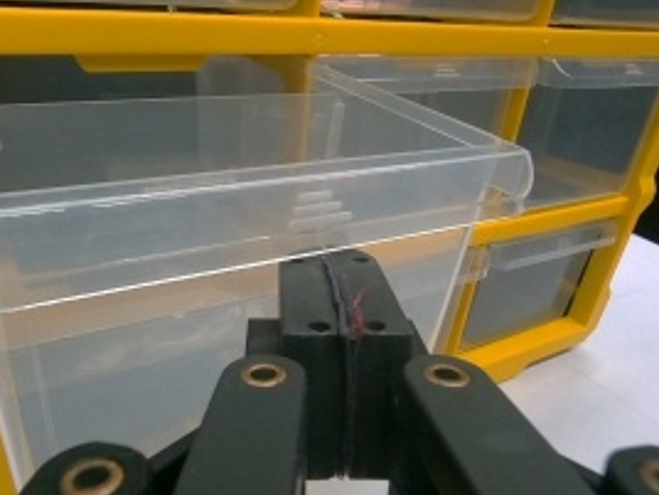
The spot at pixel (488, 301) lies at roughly 13.5 in from the camera.
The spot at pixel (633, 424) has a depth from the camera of 13.7 in.
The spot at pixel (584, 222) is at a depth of 13.6 in.
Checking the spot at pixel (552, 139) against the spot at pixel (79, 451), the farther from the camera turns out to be the spot at pixel (552, 139).
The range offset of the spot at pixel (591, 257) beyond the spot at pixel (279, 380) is 12.4 in.
